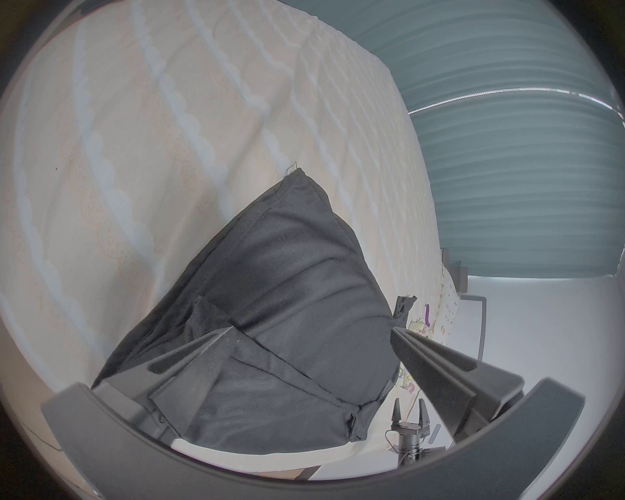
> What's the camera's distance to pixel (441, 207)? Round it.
It's 130 centimeters away.
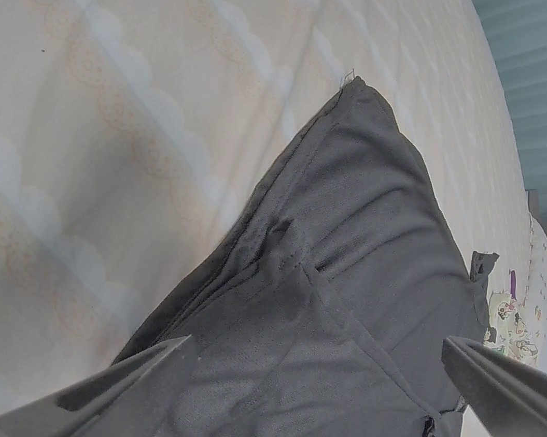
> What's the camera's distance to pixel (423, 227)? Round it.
It's 28 centimeters away.
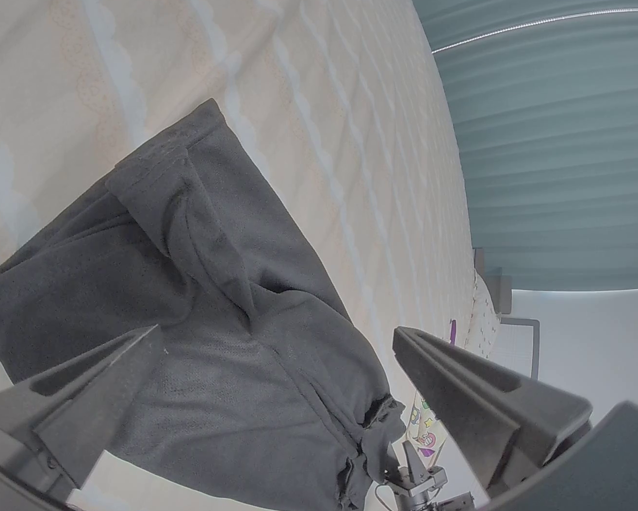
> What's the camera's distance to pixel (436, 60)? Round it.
It's 110 centimeters away.
